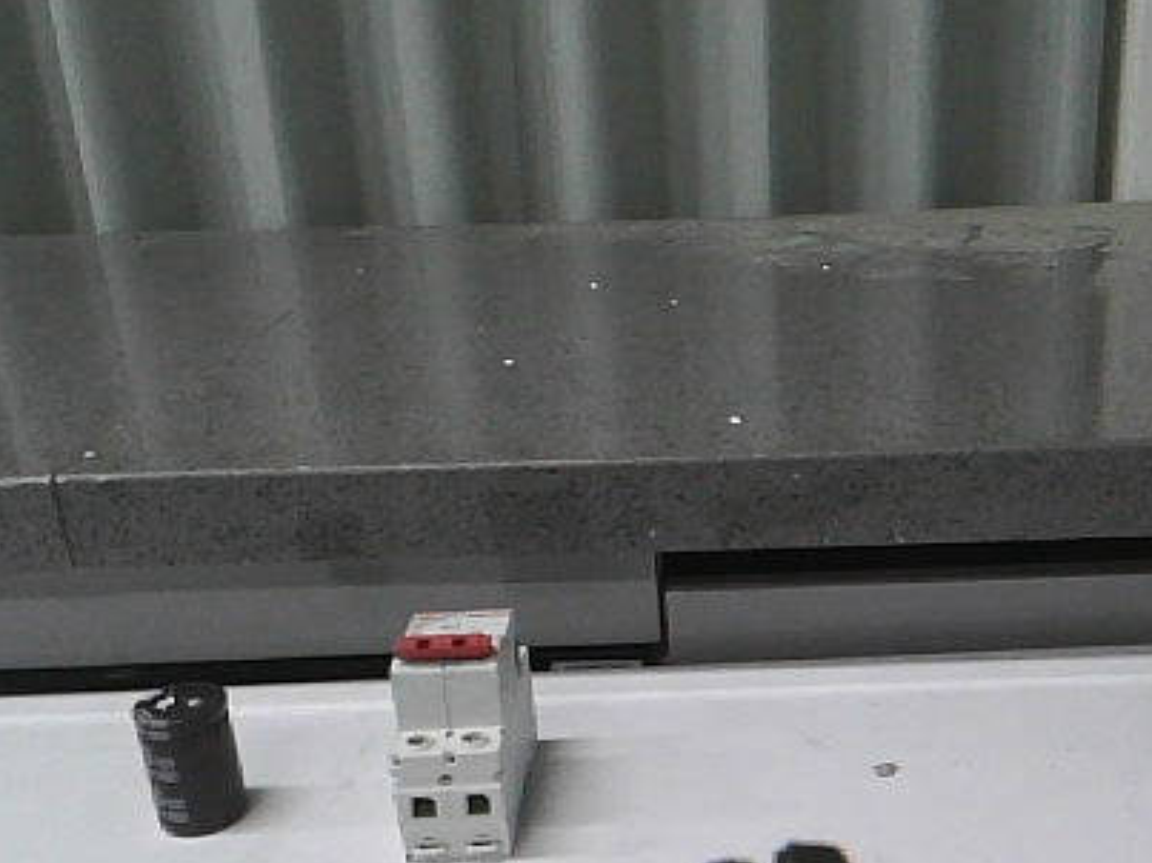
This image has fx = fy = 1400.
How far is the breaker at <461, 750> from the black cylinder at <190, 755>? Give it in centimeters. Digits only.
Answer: 9.7
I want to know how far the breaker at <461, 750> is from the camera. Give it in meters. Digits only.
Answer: 0.454
